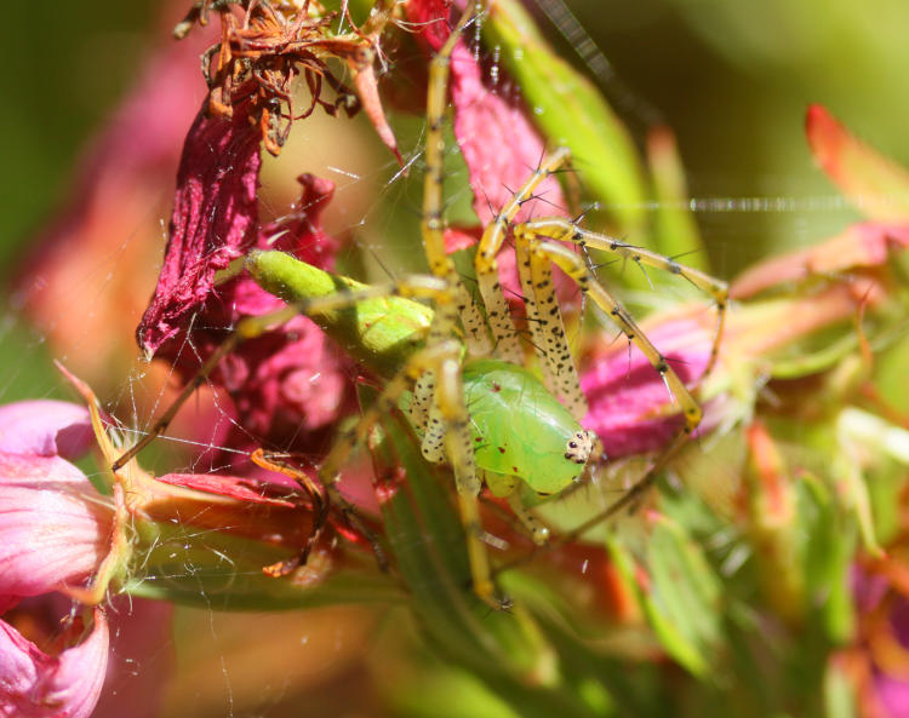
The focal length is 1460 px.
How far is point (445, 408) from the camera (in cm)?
6.2
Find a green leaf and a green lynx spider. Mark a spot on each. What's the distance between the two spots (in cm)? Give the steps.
Green leaf: at (682, 597), depth ≈ 7.3 cm
Green lynx spider: at (484, 350), depth ≈ 6.8 cm
Difference across the image ≈ 1.6 cm
Depth difference = 7.3 - 6.8 = 0.5 cm
Distance = sqrt(difference across the image^2 + depth difference^2) = sqrt(1.6^2 + 0.5^2) = 1.7 cm
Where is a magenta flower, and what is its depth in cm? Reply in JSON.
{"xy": [210, 310], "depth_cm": 6.3}
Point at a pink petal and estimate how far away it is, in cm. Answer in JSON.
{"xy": [283, 354], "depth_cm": 6.6}
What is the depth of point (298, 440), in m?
0.066
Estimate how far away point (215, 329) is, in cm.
6.4
